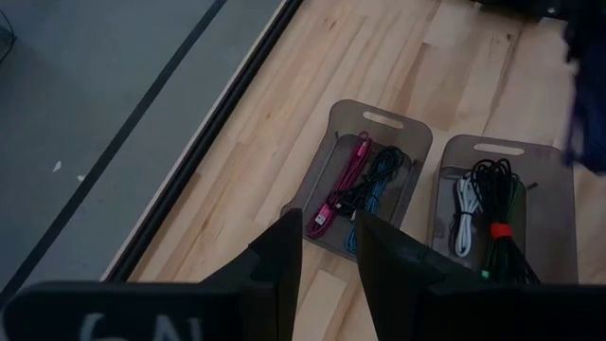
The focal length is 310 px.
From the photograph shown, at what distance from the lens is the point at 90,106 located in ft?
5.94

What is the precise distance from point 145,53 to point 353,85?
6.047ft

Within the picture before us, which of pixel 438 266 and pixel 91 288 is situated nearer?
pixel 91 288

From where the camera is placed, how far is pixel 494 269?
0.37 metres

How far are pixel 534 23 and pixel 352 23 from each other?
1.019 feet

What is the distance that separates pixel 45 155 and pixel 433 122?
2091 millimetres

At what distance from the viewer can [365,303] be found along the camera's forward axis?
406mm

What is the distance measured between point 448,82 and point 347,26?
0.21 m

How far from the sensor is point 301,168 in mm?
486

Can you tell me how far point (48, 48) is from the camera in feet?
6.68

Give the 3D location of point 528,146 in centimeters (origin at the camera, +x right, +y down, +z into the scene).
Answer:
(28.1, -3.4, 38.2)

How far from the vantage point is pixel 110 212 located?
153.7cm

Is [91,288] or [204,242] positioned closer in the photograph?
[91,288]

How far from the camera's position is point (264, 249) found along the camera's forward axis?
0.07 meters

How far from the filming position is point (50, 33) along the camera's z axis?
208.5 centimetres

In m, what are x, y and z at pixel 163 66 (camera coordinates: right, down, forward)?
(-0.855, -0.643, 1.834)

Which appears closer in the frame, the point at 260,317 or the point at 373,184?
the point at 260,317
